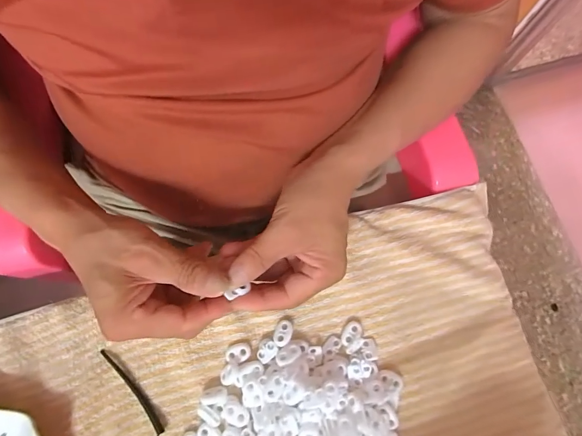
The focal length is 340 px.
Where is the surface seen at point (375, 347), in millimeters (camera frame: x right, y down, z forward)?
(74, 114, 300)

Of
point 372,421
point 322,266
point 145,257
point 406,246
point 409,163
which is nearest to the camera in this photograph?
point 145,257

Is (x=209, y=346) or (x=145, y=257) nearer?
(x=145, y=257)

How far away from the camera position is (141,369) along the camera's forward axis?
301 mm

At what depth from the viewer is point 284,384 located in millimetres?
277

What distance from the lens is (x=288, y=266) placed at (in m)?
0.290

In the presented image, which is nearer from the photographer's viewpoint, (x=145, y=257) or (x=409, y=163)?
(x=145, y=257)

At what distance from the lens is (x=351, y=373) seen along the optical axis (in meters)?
0.288

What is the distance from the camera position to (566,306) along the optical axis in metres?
0.804

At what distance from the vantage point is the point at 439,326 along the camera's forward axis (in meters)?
0.303

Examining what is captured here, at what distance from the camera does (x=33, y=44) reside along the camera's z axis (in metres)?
0.218

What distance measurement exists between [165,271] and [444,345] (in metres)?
0.243

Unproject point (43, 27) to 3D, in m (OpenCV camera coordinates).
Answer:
(-0.155, -0.120, 0.208)

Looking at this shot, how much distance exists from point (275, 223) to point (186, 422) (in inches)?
7.55

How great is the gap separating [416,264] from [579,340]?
30.21 inches

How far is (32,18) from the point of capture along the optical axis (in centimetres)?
20.4

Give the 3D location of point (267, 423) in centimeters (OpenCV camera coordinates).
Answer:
(-1.8, 16.0, 26.9)

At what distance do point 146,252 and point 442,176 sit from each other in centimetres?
27.7

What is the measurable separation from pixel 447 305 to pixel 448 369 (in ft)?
0.174

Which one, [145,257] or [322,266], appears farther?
[322,266]

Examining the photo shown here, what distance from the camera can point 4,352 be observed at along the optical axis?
30.6 centimetres

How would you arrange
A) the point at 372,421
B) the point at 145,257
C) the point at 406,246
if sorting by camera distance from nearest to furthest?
the point at 145,257 < the point at 372,421 < the point at 406,246

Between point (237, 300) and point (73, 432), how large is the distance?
0.594 ft
